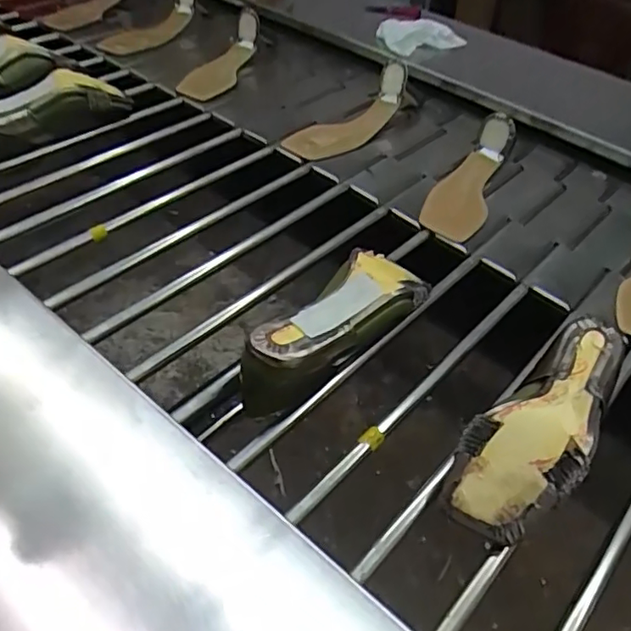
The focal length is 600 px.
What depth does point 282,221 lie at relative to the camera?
0.70m

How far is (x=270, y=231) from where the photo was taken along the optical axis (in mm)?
684

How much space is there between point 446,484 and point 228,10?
936mm

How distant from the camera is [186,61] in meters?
0.97

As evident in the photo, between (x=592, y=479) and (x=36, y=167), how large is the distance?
2.432 feet

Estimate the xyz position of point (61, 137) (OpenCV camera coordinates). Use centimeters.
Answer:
(-32.6, -22.8, 77.0)

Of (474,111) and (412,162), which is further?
(474,111)

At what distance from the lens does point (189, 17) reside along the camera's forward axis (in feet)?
3.43

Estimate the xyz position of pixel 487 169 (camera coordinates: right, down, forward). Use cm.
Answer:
(22.8, -19.4, 79.8)

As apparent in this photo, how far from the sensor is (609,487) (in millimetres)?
609

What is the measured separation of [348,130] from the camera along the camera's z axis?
0.85 metres

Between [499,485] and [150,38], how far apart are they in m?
0.92

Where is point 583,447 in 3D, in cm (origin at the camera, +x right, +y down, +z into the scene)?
(19.6, 9.7, 44.0)

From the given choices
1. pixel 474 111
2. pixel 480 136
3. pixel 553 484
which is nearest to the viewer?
pixel 553 484

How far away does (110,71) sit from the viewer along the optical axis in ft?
2.94

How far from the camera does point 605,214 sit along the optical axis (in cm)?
76.5

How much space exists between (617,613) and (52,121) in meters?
0.85

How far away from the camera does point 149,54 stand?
969mm

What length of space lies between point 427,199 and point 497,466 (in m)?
0.39

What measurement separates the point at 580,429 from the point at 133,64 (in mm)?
845

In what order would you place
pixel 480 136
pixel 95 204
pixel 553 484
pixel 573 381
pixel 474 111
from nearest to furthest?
pixel 553 484
pixel 573 381
pixel 95 204
pixel 480 136
pixel 474 111

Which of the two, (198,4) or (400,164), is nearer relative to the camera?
(400,164)

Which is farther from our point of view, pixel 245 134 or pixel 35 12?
pixel 35 12
